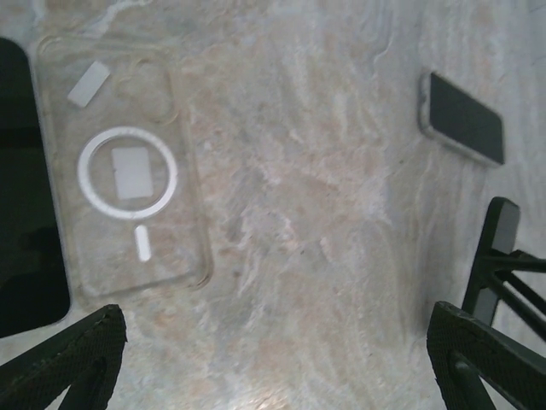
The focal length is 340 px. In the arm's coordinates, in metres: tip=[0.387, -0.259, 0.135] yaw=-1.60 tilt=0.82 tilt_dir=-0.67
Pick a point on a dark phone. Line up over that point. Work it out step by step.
Dark phone: pixel (35, 295)
Going straight down, the gripper lands at: (162, 288)
Error right in the picture ≈ -0.063 m
Error up in the picture ≈ 0.000 m
Picture right, in the arm's axes = (cos(yaw), sin(yaw)) = (cos(-1.60), sin(-1.60)) = (-0.029, -1.000)
Picture up, in the arm's axes = (-sin(yaw), cos(yaw)) = (1.000, -0.029)
Move = error right × picture right + error up × picture up = -0.063 × (-0.029, -1.000) + 0.000 × (1.000, -0.029) = (0.002, 0.063) m
Goal = tip + move = (0.387, -0.259) + (0.002, 0.063) = (0.389, -0.196) m
Length of the move = √(0.002² + 0.063²) = 0.063 m
Already lined up (within 0.02 m)? 0.063 ≥ 0.02, so no
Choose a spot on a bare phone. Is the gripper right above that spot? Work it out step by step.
Bare phone: pixel (454, 119)
Going straight down, the gripper lands at: (162, 288)
Error right in the picture ≈ 0.300 m
Error up in the picture ≈ 0.165 m
Picture right, in the arm's axes = (cos(yaw), sin(yaw)) = (cos(-1.60), sin(-1.60)) = (-0.029, -1.000)
Picture up, in the arm's axes = (-sin(yaw), cos(yaw)) = (1.000, -0.029)
Move = error right × picture right + error up × picture up = 0.300 × (-0.029, -1.000) + 0.165 × (1.000, -0.029) = (0.156, -0.305) m
Goal = tip + move = (0.387, -0.259) + (0.156, -0.305) = (0.543, -0.564) m
Length of the move = √(0.156² + (-0.305)²) = 0.343 m
Lined up (within 0.02 m)? 0.343 ≥ 0.02, so no
